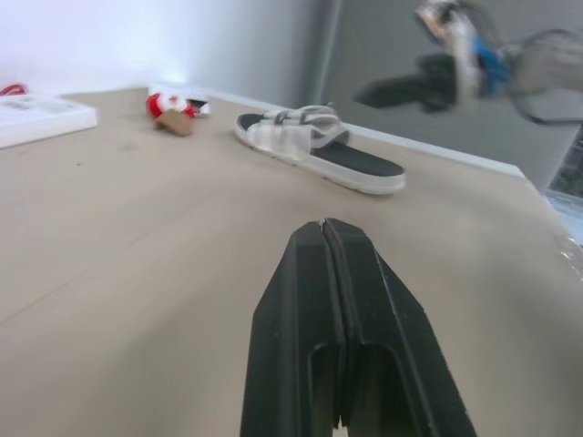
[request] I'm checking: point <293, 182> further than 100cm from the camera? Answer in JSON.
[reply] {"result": false}
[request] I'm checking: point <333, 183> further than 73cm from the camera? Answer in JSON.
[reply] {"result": false}
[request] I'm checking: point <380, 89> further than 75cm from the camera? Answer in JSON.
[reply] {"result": false}
